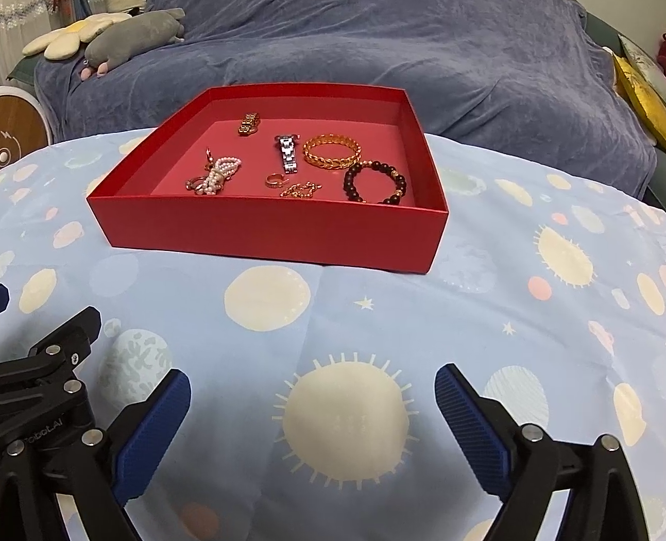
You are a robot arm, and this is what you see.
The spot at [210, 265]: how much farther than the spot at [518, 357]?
0.036 meters.
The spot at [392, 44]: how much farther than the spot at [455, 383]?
0.668 meters.
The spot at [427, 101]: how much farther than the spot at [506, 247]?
0.455 meters.
